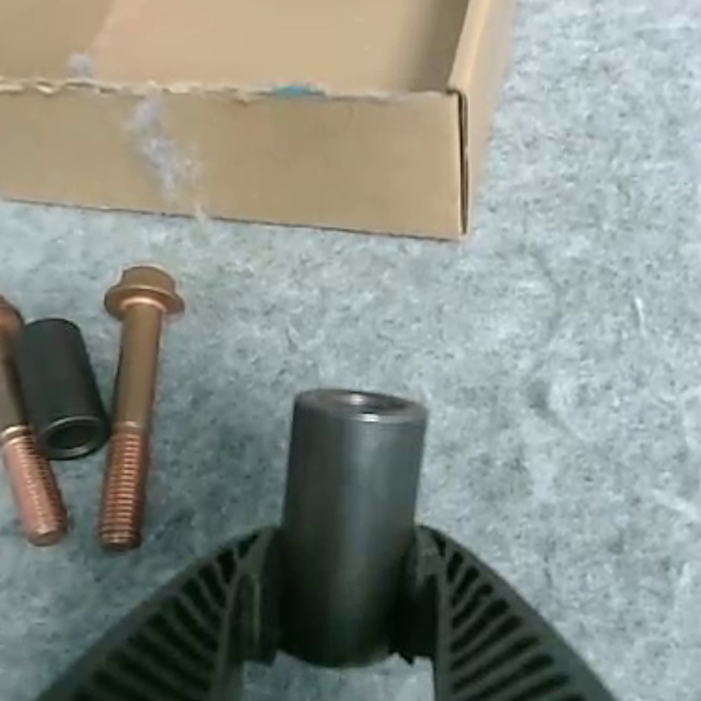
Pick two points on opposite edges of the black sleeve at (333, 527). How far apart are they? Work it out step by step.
True span ≈ 1.9 cm
Endpoints: (282, 522), (410, 536)
Apparent span = √((410 − 282)² + (536 − 522)²) = 129 px
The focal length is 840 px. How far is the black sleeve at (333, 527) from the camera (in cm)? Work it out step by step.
Depth = focal length × true span ÷ apparent span = 840 × 1.9 ÷ 129 = 12.4 cm
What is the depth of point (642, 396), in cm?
20.7
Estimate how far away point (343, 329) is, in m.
0.226
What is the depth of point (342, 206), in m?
0.229
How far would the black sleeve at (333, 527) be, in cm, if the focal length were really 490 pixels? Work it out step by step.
Depth = focal length × true span ÷ apparent span = 490 × 1.9 ÷ 129 = 7.2 cm
